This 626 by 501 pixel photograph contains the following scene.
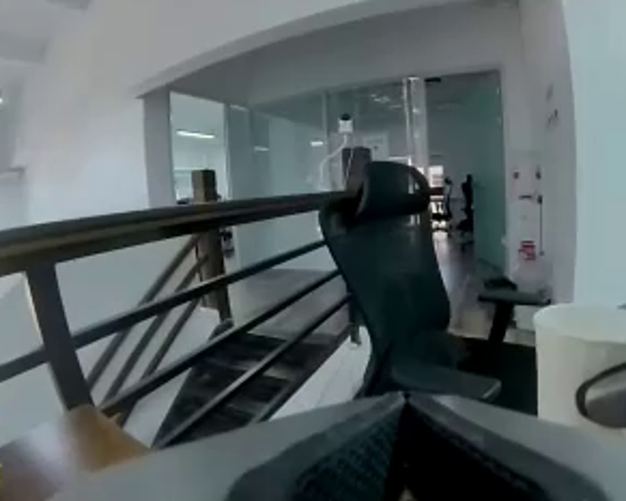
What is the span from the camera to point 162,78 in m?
2.828

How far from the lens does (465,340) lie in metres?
1.088

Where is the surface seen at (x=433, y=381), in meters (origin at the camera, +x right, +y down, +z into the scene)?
(0.241, 0.282, 0.626)

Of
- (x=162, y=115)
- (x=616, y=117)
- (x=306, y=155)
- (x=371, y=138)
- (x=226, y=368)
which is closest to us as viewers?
(x=616, y=117)

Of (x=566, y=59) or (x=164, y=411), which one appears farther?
(x=164, y=411)

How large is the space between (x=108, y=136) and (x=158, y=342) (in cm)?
252.7

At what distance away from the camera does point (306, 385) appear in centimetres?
165.3

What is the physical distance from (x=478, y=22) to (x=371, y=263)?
365.0 cm

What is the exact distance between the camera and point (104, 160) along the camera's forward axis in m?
3.652

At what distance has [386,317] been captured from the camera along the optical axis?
2.969 feet

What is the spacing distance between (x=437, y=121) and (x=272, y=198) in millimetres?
3621

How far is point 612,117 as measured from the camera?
1.110 metres

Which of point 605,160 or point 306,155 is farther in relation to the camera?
point 306,155

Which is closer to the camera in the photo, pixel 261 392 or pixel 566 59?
pixel 566 59

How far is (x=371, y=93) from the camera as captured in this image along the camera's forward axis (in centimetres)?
378.8

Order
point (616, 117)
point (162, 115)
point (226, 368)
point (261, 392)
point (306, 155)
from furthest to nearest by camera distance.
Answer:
point (306, 155)
point (162, 115)
point (226, 368)
point (261, 392)
point (616, 117)

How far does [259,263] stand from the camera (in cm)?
120.7

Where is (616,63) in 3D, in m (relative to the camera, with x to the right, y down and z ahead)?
(1.484, -0.978, 1.031)

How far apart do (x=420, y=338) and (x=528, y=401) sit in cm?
36.9

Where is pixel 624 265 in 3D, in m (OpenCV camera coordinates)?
(1.614, 0.105, 1.209)

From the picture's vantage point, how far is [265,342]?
262.1 centimetres

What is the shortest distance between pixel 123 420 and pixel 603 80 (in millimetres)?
3595

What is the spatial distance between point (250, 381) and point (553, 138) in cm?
225.2
